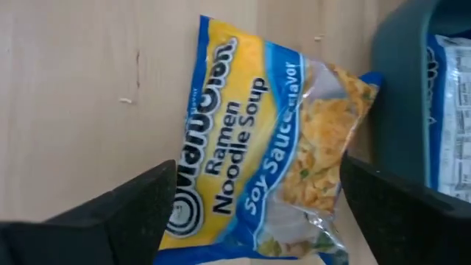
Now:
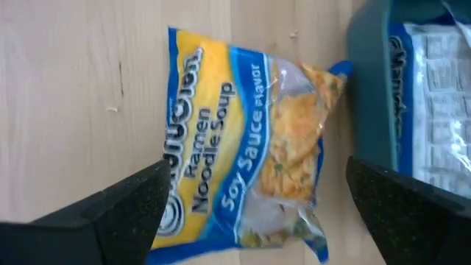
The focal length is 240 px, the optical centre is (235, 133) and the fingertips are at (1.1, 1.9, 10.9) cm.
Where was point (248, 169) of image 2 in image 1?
[272, 172]
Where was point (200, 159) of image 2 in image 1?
[226, 155]
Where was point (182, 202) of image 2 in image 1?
[201, 200]
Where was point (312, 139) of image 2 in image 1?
[341, 147]
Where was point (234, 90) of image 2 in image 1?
[266, 86]
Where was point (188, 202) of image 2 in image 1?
[209, 200]
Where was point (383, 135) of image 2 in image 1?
[414, 148]
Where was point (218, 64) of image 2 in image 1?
[252, 57]
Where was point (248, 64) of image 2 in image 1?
[283, 61]
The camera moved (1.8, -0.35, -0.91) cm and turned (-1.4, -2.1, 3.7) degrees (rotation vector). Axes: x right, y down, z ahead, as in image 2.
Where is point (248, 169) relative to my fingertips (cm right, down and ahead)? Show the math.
Same point in image 1: (272, 172)
Lens distortion: small
Corrected for the turn = (272, 172) rotated by (1.4, 2.1, -3.7) degrees = (283, 163)
Shift in x = 283 - 248 = 35 px
Pixels from centre = 283 - 235 = 48 px
Depth = (focal length * move right - pixels from centre * move ahead) / shift = (240 * 1.8 - 48 * (-0.91)) / 35 = (432 - (-43.68)) / 35 = 475.68 / 35 = 13.6 cm
Right of the camera = (x - centre x) * depth / focal length = (248 - 235) * 13.6 / 240 = 0.7 cm
Down from the camera = (y - centre y) * depth / focal length = (169 - 133) * 13.6 / 240 = 2.0 cm
From the fingertips = (right, down, depth) - fingertips = (0.7, 2.0, 13.6) - (1.1, 1.9, 10.9) = (-0.4, 0.1, 2.7) cm
Would closing now pinch that exact spot? no
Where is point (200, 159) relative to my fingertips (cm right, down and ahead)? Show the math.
Same point in image 1: (226, 155)
Lens distortion: small
Corrected for the turn = (226, 155) rotated by (1.4, 2.1, -3.7) degrees = (236, 149)
Shift in x = 236 - 200 = 36 px
Pixels from centre = 236 - 235 = 1 px
Depth = (focal length * move right - pixels from centre * move ahead) / shift = (240 * 1.8 - 1 * (-0.91)) / 36 = (432 - (-0.91)) / 36 = 432.91 / 36 = 12.0 cm
Right of the camera = (x - centre x) * depth / focal length = (200 - 235) * 12.0 / 240 = -1.8 cm
Down from the camera = (y - centre y) * depth / focal length = (159 - 133) * 12.0 / 240 = 1.3 cm
From the fingertips = (right, down, depth) - fingertips = (-1.8, 1.3, 12.0) - (1.1, 1.9, 10.9) = (-2.9, -0.6, 1.1) cm
Would closing now pinch that exact spot? maybe
